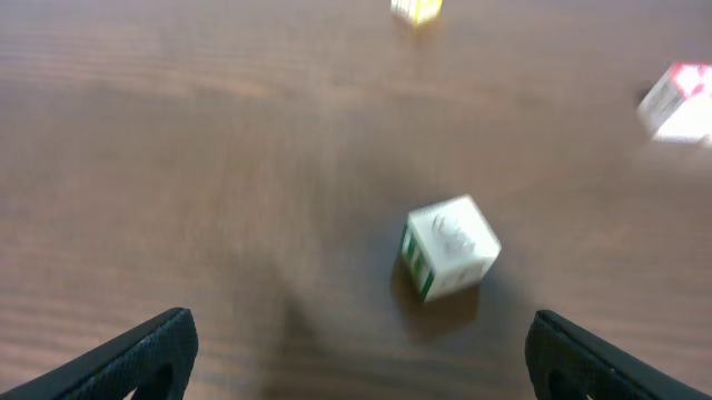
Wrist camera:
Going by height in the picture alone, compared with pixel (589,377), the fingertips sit higher.
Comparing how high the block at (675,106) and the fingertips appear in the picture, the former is higher.
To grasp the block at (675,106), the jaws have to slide right.
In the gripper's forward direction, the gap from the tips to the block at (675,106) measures 5.7in.
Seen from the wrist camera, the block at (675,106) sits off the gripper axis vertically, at 1.1in up.
